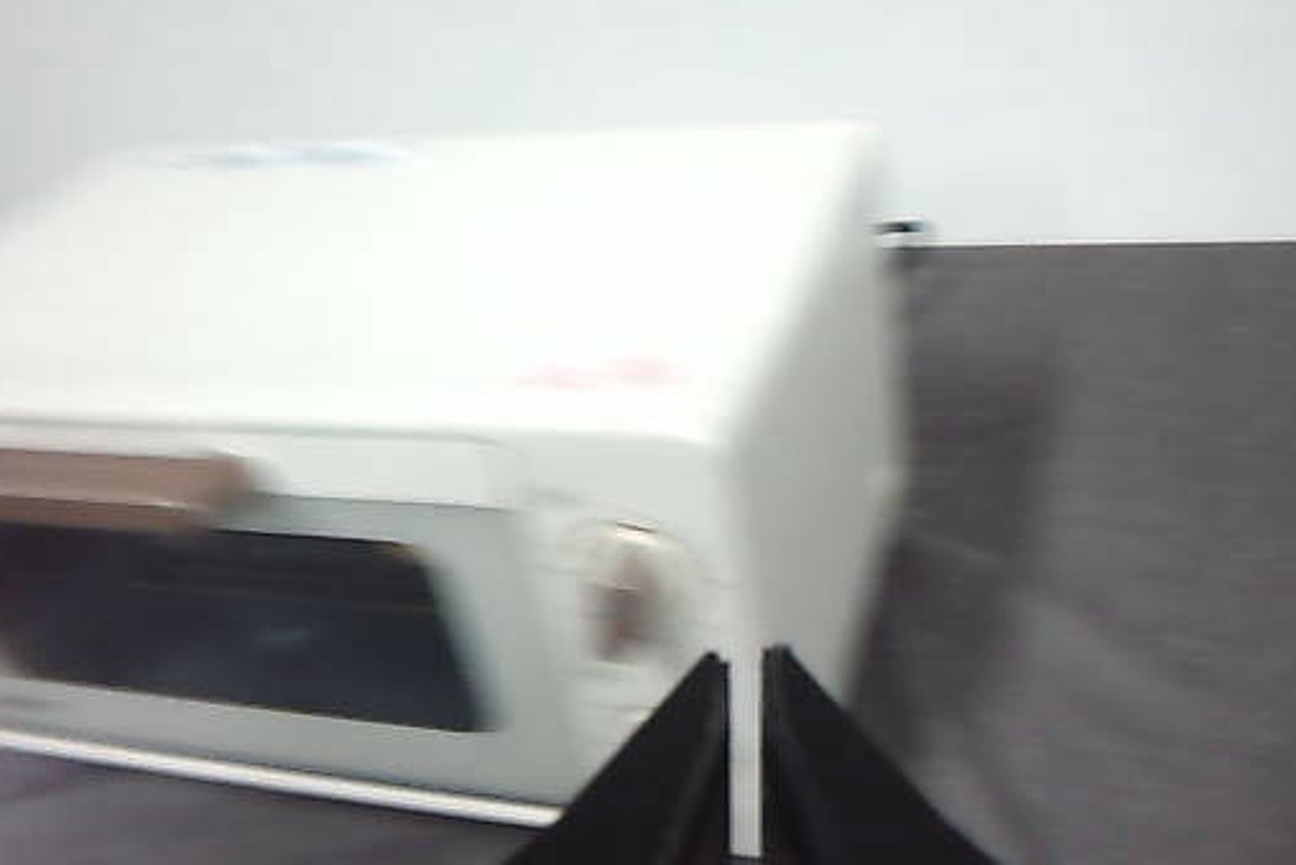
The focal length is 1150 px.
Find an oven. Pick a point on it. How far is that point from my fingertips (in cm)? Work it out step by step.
Where the fingertips would meet: pixel (748, 688), depth ≈ 12.3 cm
Oven: pixel (414, 468), depth ≈ 31.6 cm
Forward = object depth - fingertip depth = 31.6 - 12.3 = 19.3 cm
Right of the fingertips ≈ -9.0 cm
Down from the fingertips ≈ -1.4 cm
Total distance = √(forward² + right² + down²) = √(19.3² + (-9.0)² + (-1.4)²) = 21.3 cm
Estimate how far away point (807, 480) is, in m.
0.359
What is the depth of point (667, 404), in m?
0.295
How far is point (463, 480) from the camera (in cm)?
31.4
